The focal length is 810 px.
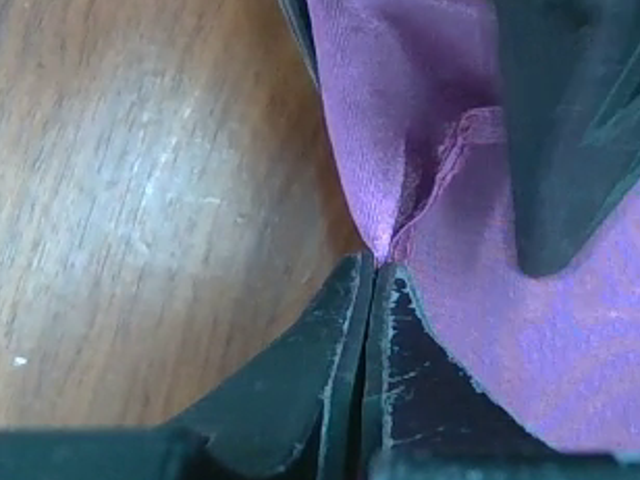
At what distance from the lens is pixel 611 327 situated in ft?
0.63

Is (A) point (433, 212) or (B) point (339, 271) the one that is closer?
(B) point (339, 271)

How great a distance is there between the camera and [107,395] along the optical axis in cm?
18.0

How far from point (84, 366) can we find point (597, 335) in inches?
4.54

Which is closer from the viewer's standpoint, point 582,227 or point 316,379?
point 316,379

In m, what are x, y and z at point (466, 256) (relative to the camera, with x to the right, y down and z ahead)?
(0.034, 0.004, 0.186)

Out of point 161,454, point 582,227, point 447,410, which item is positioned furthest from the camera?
point 582,227

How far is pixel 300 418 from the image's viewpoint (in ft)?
0.27

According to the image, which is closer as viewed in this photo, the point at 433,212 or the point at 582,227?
the point at 582,227

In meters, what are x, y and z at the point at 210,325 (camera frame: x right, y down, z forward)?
(-0.023, 0.018, 0.184)

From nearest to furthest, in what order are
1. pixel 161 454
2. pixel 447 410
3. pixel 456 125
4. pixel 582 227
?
pixel 161 454, pixel 447 410, pixel 582 227, pixel 456 125

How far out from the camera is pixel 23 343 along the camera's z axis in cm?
17.9

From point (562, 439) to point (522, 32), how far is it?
124mm

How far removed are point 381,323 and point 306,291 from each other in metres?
0.07

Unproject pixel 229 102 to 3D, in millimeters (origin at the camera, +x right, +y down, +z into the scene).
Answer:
(-20, -31, 186)

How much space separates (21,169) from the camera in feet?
0.59

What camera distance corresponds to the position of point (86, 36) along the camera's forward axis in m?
0.18

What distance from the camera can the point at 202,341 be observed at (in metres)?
0.18

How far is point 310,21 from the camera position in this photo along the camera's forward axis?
15.9cm

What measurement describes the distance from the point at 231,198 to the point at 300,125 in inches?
0.90

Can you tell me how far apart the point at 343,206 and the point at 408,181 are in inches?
1.34

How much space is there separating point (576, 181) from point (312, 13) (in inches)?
2.61

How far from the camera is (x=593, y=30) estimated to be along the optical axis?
0.08 metres
